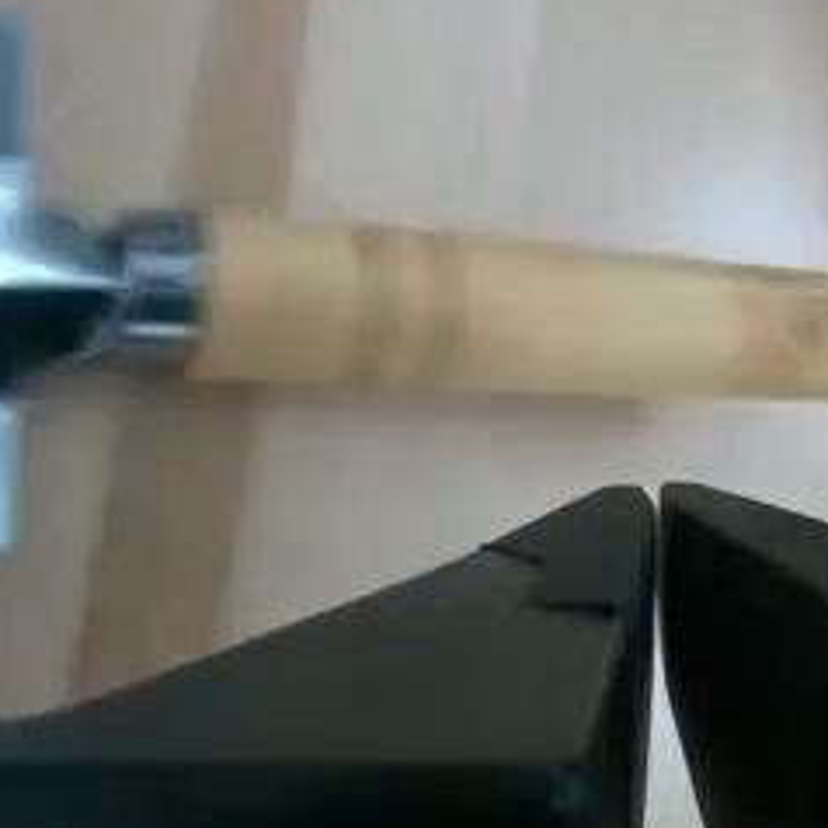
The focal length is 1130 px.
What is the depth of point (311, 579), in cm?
12.1
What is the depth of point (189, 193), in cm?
11.8
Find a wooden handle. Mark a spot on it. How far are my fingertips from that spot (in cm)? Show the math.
Where the fingertips would meet: at (658, 541), depth ≈ 11.0 cm
Wooden handle: at (349, 304), depth ≈ 10.9 cm
Ahead = object depth - fingertip depth = 10.9 - 11.0 = -0.1 cm
Right of the fingertips ≈ -3.0 cm
Down from the fingertips ≈ -2.3 cm
Distance = sqrt(ahead^2 + right^2 + down^2) = sqrt((-0.1)^2 + (-3.0)^2 + (-2.3)^2) = 3.8 cm
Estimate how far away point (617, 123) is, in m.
0.16
